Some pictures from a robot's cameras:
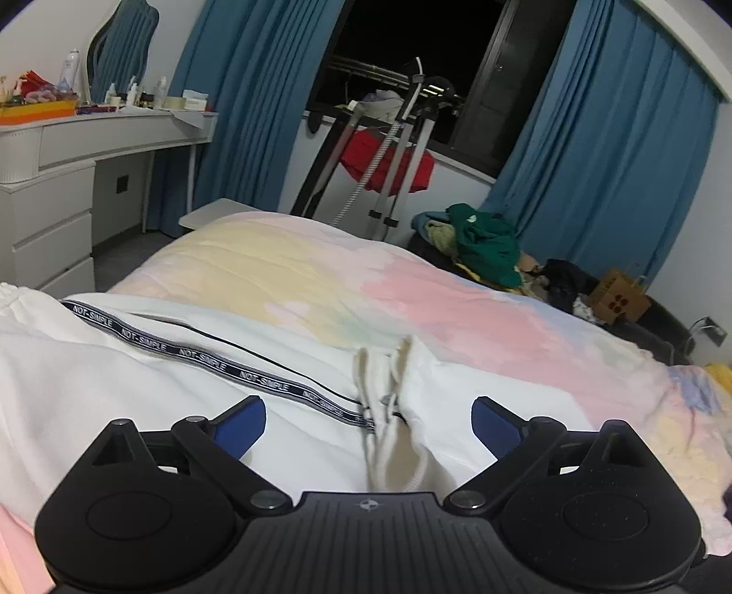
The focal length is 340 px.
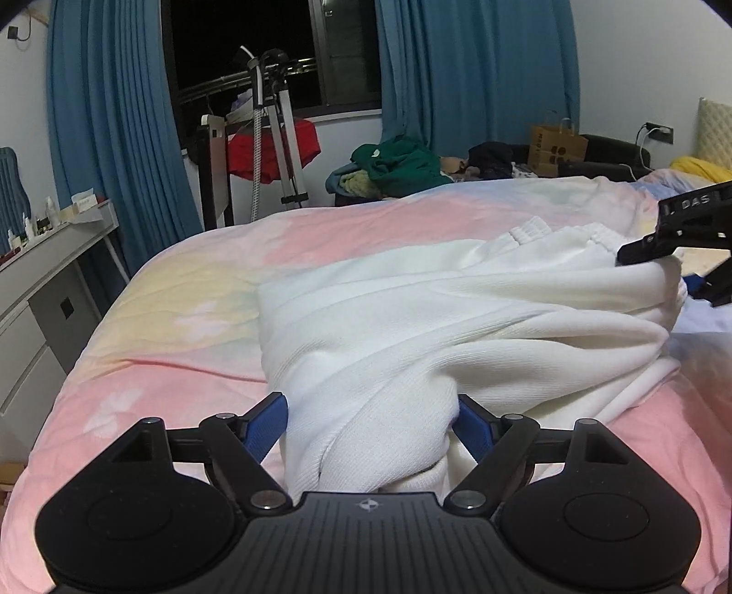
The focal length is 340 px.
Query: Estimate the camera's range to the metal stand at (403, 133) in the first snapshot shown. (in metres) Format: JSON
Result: {"answer_m": 1.19}
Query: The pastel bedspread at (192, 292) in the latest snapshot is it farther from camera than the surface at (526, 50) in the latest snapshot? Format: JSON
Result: {"answer": false}
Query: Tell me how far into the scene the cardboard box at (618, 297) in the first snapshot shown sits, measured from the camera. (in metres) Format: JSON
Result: {"answer_m": 1.65}
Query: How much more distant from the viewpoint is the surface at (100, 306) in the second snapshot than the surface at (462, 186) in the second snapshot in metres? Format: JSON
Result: {"answer_m": 0.92}
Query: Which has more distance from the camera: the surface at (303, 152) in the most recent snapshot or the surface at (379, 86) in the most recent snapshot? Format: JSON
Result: {"answer": "surface at (379, 86) in the most recent snapshot"}
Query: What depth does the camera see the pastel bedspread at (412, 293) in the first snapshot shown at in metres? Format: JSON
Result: {"answer_m": 0.58}
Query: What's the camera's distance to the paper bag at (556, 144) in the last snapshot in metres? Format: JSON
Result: {"answer_m": 1.58}
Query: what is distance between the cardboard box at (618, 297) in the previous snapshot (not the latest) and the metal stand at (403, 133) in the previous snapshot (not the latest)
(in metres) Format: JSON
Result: {"answer_m": 1.54}
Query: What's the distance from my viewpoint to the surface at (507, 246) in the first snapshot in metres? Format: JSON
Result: {"answer_m": 1.49}
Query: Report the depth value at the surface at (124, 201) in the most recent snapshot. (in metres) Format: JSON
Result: {"answer_m": 1.44}
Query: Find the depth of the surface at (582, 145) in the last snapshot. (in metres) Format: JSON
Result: {"answer_m": 1.54}
